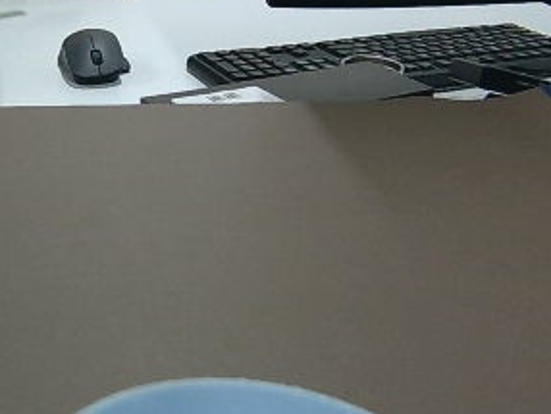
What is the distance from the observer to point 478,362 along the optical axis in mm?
354

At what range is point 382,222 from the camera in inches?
17.75

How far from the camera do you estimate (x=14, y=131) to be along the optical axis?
50.8 centimetres

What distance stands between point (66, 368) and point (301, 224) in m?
0.156

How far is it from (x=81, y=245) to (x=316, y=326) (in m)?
0.114

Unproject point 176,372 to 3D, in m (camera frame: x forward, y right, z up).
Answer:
(0.328, -0.036, -0.060)

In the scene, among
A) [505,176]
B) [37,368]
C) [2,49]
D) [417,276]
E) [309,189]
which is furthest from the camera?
[2,49]

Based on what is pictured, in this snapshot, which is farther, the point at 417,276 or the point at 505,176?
the point at 505,176

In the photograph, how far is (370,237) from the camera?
43.5 cm

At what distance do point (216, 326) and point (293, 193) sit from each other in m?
0.130

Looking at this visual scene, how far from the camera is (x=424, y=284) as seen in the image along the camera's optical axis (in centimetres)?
40.2

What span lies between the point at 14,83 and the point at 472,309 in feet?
1.999

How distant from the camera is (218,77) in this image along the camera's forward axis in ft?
2.908

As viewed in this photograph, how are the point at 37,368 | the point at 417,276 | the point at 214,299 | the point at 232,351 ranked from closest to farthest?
1. the point at 37,368
2. the point at 232,351
3. the point at 214,299
4. the point at 417,276

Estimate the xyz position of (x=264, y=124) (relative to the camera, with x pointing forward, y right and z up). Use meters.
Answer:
(0.552, -0.007, 0.051)

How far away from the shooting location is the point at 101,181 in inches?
18.13

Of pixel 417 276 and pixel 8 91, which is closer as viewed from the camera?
pixel 417 276

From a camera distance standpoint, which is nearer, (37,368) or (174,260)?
(37,368)

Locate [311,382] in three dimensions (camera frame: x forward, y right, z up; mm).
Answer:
(332, 12, -63)

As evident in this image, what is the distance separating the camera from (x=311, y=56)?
0.961 m

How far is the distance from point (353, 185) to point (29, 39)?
2.079 ft

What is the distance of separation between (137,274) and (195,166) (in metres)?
0.117

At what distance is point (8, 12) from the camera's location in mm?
1097
